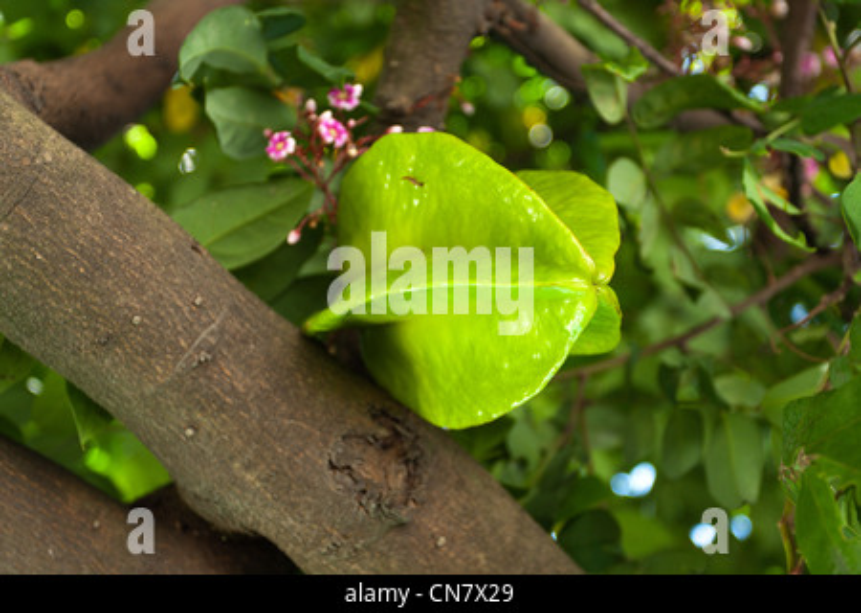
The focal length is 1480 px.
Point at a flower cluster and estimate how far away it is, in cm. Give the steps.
Location: (324, 148)
Opposite edges: (287, 242), (353, 85)
Apparent span = sqrt((353 - 287)^2 + (242 - 85)^2) = 170 px
Actual span: about 4.8 cm
Depth = focal length * actual span / apparent span = 1480 * 4.8 / 170 = 41.8 cm
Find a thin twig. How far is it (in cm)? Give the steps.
Location: (716, 320)
Opposite edges: (557, 380), (840, 257)
Apparent span = sqrt((840 - 557)^2 + (380 - 257)^2) = 309 px
Actual span: about 10.3 cm
Depth = focal length * actual span / apparent span = 1480 * 10.3 / 309 = 49.3 cm
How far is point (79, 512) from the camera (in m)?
0.393
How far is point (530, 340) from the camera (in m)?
0.341
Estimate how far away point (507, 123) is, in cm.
60.3
